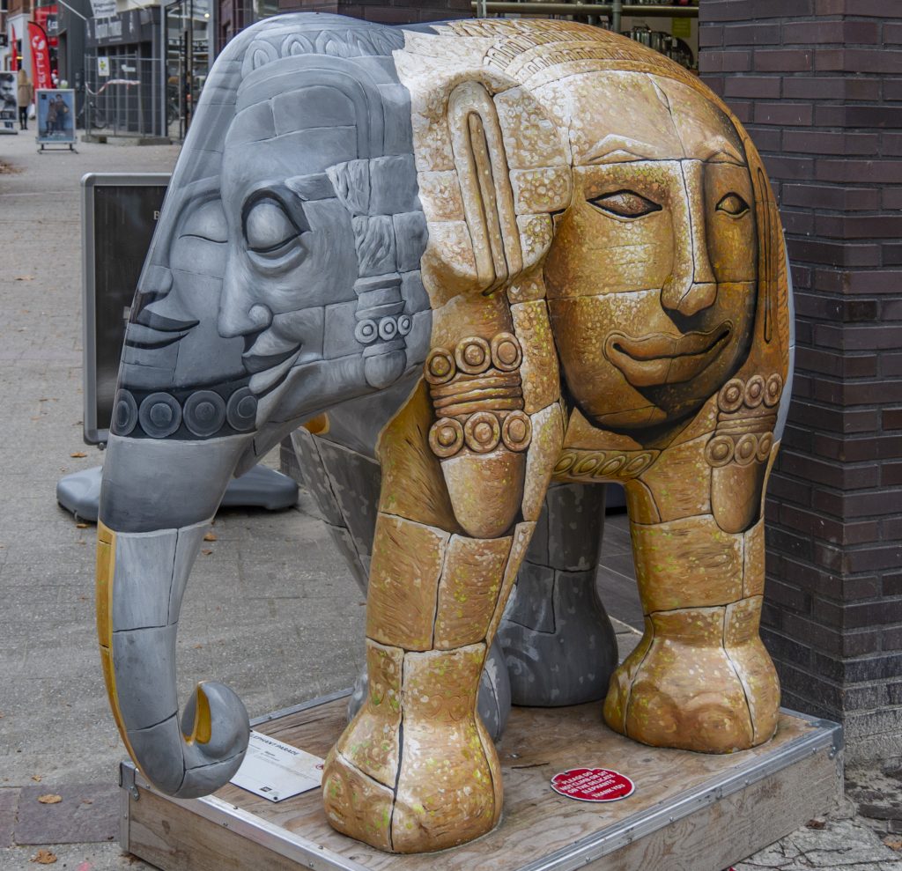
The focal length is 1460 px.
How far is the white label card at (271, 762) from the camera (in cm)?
340.4
